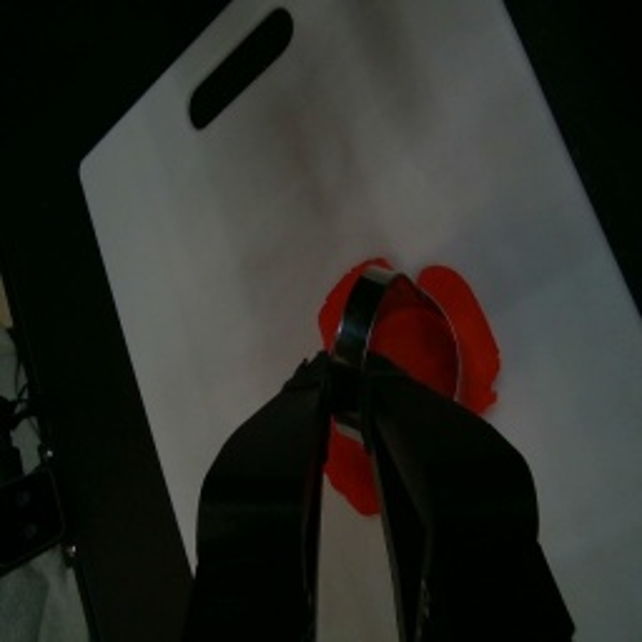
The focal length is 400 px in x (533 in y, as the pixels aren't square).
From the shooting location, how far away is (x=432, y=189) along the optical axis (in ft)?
0.68

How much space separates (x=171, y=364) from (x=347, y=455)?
12.7cm

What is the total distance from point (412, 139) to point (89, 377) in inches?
10.08

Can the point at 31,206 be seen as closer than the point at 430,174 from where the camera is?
No

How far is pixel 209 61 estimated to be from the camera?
0.26 metres

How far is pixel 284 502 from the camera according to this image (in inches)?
2.80

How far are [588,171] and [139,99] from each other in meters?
0.28

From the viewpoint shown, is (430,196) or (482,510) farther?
(430,196)

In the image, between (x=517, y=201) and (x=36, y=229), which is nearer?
(x=517, y=201)

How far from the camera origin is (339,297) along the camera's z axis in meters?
0.22

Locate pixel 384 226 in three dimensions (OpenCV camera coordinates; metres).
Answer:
(0.034, -0.038, 0.216)

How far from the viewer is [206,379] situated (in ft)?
0.83

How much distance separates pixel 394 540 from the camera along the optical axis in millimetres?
105

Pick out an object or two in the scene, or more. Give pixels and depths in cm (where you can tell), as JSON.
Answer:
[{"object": "white board", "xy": [277, 226], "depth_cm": 23.8}, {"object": "dough", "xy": [440, 352]}, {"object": "cookie cutter", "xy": [377, 312]}]

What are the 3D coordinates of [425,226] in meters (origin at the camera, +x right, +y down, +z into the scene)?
(0.054, -0.037, 0.208)

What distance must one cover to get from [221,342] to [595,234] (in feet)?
0.68

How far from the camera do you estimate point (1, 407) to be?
301 millimetres

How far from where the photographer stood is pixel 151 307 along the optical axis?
0.27m
